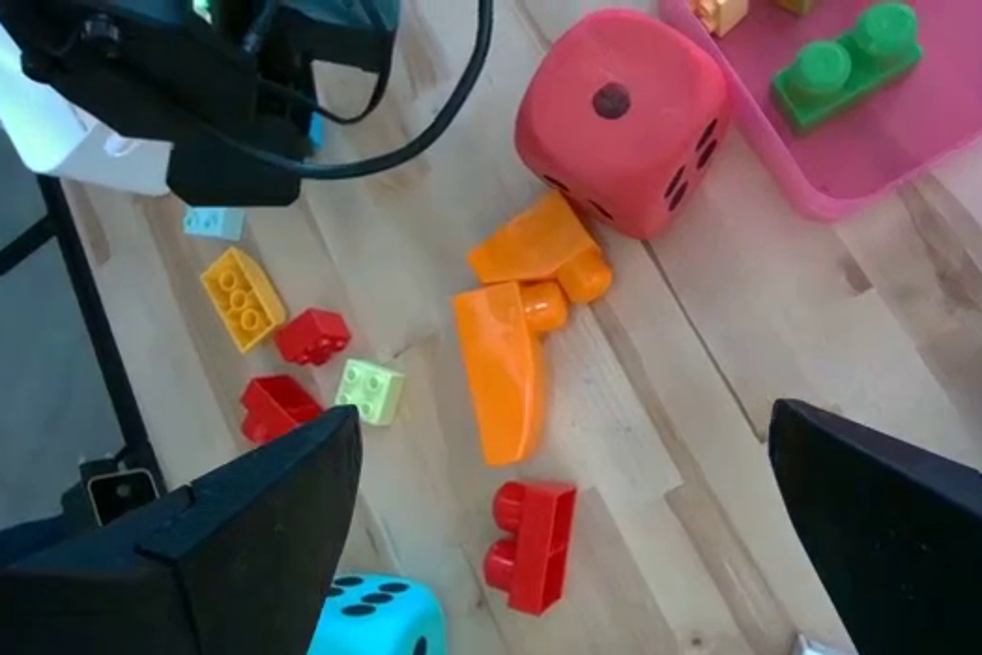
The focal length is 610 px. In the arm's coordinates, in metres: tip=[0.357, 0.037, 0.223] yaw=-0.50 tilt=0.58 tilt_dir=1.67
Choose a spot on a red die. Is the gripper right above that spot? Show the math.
Red die: at (623, 115)
Going straight down, the gripper lands at: (695, 416)
Gap right in the picture: about -0.019 m
Gap up in the picture: about 0.134 m
Picture right, in the arm's axes = (cos(yaw), sin(yaw)) = (cos(-0.50), sin(-0.50)) = (0.878, -0.479)
Picture up, in the arm's axes = (-sin(yaw), cos(yaw)) = (0.479, 0.878)
Move = gap right * picture right + gap up * picture up = -0.019 * (0.878, -0.479) + 0.134 * (0.479, 0.878) = (0.048, 0.127) m
Target = tip + move = (0.357, 0.037) + (0.048, 0.127) = (0.405, 0.164) m
Distance to move = sqrt(0.048^2 + 0.127^2) = 0.136 m
Lined up (within 0.02 m)? 0.136 >= 0.02, so no
